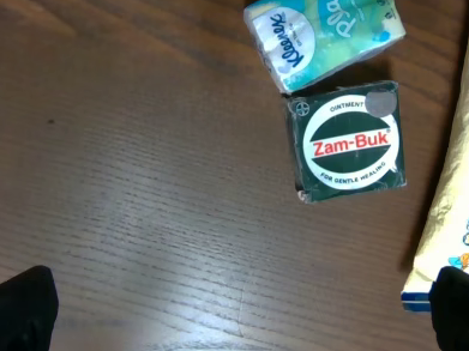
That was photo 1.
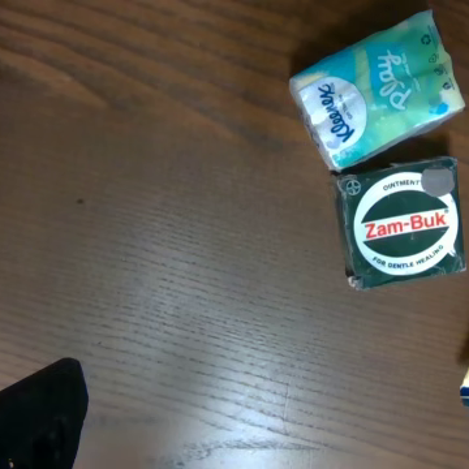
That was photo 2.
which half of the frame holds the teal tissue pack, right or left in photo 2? right
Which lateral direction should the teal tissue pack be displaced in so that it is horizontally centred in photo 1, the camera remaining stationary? left
